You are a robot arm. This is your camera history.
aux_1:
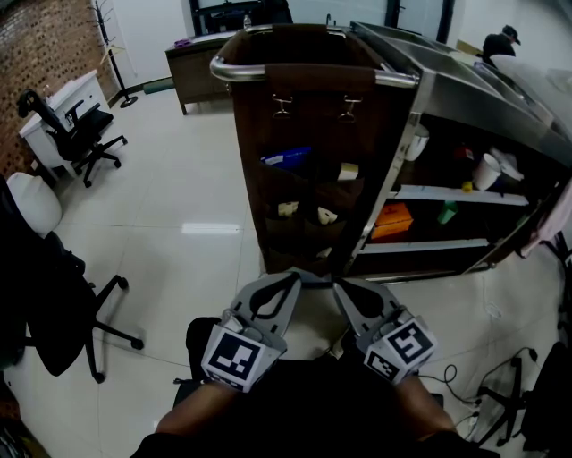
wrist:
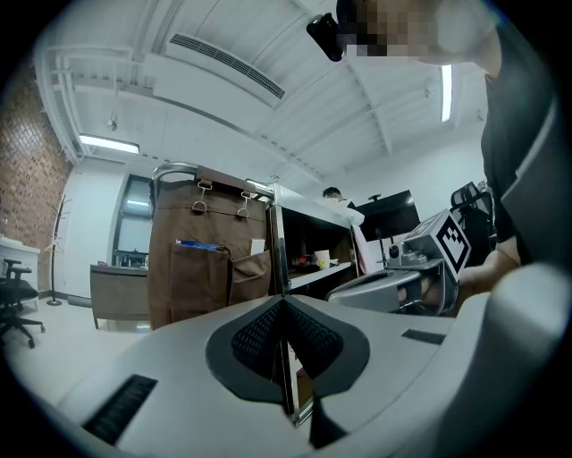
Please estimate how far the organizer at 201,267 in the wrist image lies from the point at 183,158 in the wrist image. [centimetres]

308 centimetres

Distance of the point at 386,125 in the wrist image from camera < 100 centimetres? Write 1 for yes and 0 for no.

0

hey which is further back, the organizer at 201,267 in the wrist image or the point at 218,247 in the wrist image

the point at 218,247 in the wrist image

